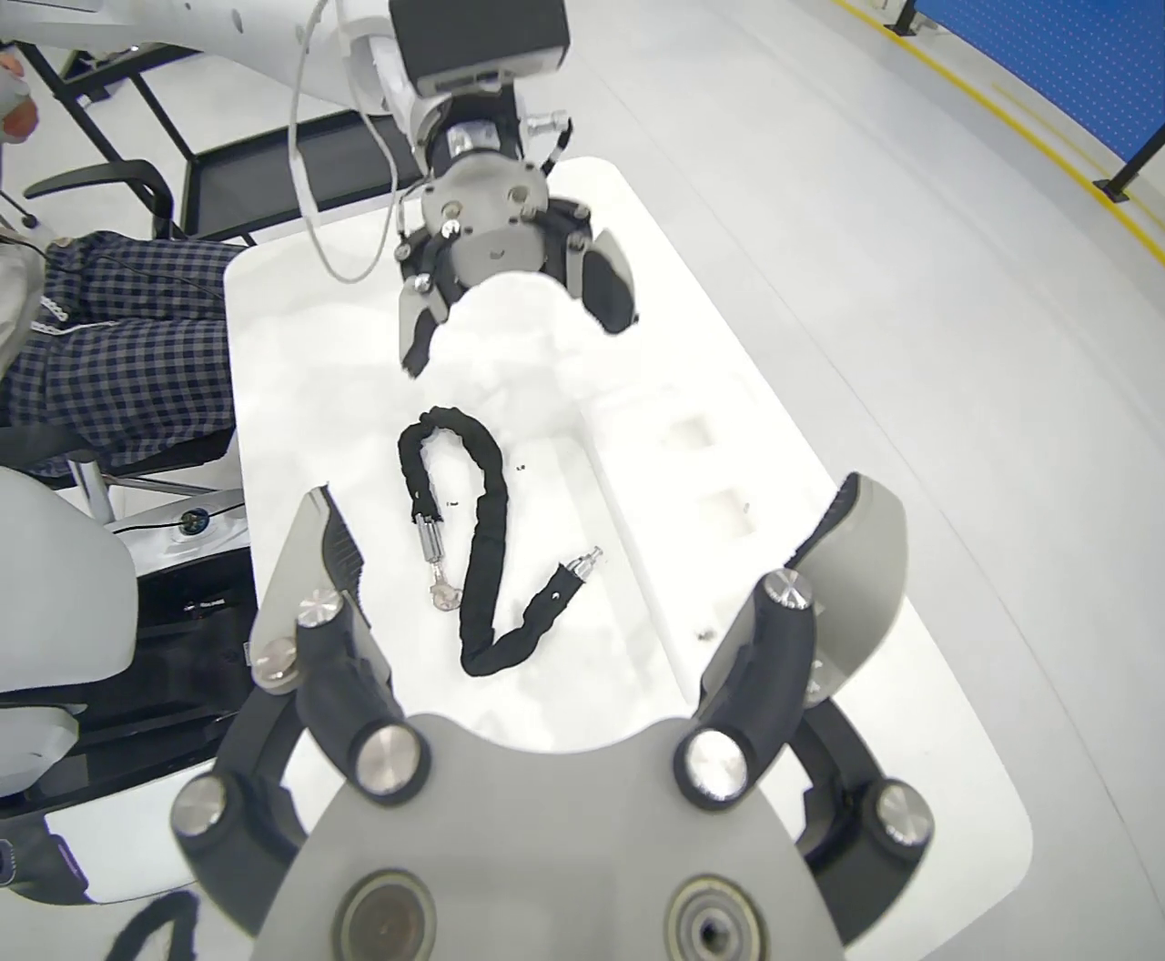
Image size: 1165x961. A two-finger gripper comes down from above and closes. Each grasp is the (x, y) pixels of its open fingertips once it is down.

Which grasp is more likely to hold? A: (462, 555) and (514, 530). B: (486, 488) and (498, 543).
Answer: A

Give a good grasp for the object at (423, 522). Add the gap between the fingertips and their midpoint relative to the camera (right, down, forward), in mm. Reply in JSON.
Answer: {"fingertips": [[456, 543], [524, 510]], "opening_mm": 76, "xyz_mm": [-84, 69, 447]}

